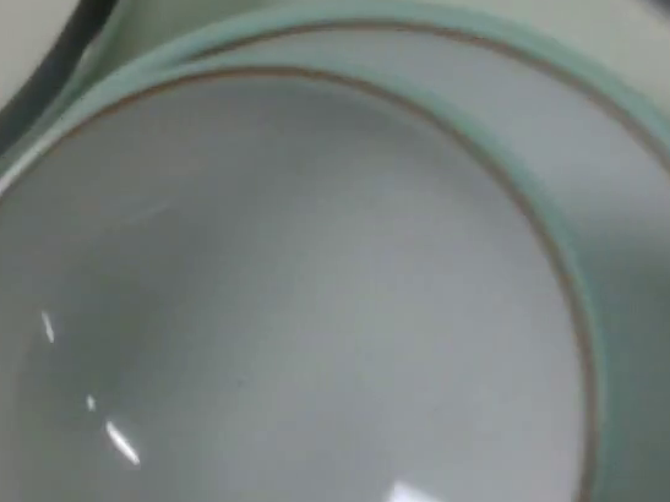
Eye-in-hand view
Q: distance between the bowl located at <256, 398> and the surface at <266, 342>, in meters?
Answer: ~0.012m
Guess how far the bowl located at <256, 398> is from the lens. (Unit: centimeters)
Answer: ~23.5cm
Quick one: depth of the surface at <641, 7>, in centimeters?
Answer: ~24.2cm
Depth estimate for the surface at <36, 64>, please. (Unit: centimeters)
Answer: ~25.4cm
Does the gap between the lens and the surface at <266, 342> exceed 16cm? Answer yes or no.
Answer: Yes
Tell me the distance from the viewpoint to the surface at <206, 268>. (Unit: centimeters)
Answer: ~23.2cm
